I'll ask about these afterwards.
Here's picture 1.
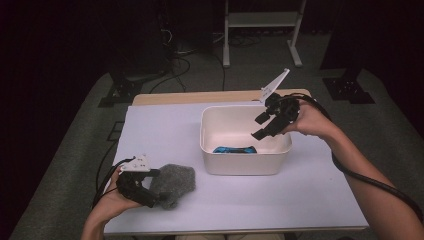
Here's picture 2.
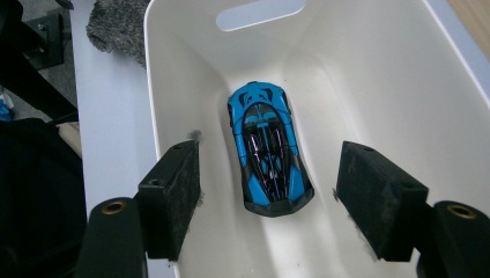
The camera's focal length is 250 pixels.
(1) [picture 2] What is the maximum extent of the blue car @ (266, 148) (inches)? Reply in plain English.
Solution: A ruler laid along the blue car @ (266, 148) would read about 5.8 inches.
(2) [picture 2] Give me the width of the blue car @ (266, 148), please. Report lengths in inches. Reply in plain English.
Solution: From the image, the width of the blue car @ (266, 148) is estimated at 2.4 inches.
